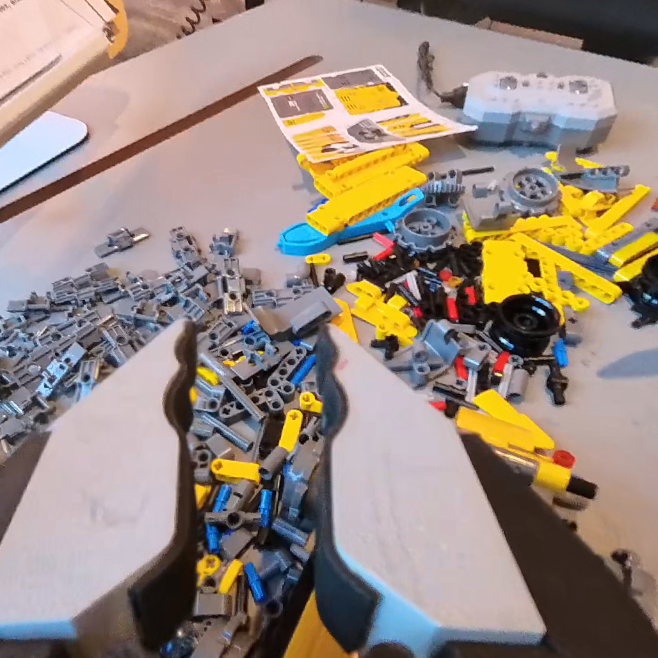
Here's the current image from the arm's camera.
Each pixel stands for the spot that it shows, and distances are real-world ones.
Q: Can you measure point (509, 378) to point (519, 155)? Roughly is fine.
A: About 23 cm apart.
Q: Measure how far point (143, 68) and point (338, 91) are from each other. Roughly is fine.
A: It comes to 22 cm.
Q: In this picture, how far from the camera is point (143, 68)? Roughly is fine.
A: Maybe 56 cm.
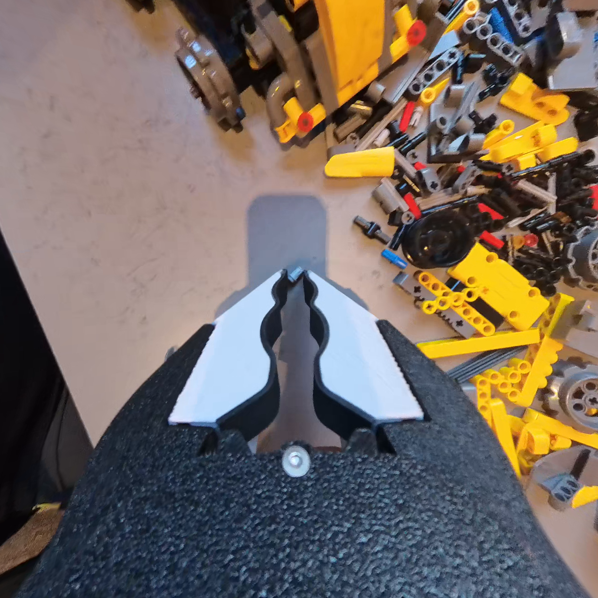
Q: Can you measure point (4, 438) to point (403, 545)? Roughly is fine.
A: About 34 cm apart.
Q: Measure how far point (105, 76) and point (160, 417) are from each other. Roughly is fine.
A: It comes to 20 cm.
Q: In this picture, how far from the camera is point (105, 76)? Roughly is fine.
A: Maybe 15 cm.
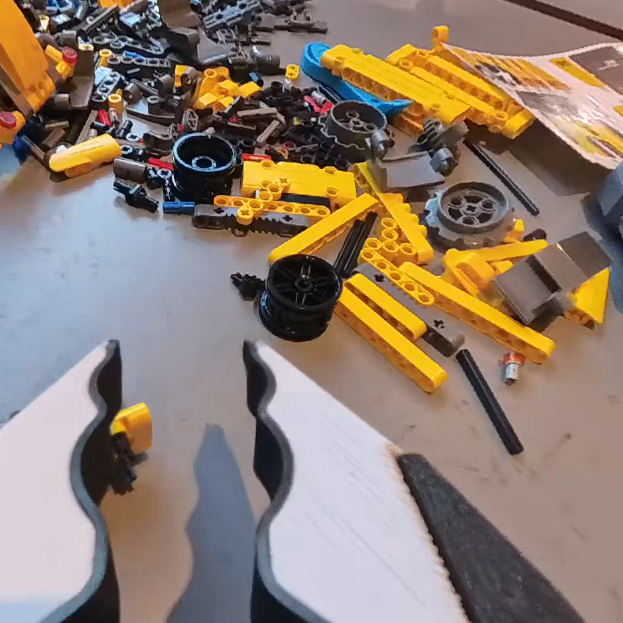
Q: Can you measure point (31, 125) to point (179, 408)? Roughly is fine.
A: About 19 cm apart.
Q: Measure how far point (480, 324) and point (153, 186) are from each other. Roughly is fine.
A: It comes to 16 cm.
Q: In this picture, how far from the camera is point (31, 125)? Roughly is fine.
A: Maybe 27 cm.
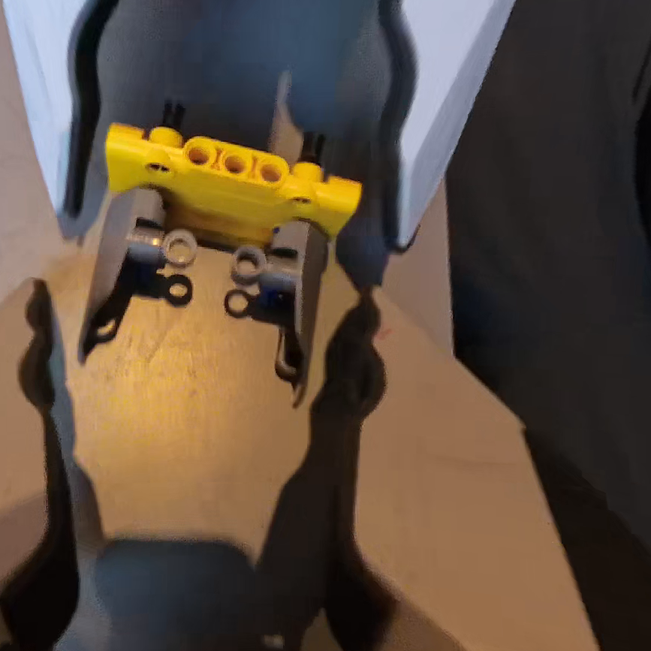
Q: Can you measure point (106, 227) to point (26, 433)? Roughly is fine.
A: About 7 cm apart.
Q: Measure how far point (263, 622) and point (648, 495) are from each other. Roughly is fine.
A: It comes to 20 cm.
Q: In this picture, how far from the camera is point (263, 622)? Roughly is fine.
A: Maybe 14 cm.
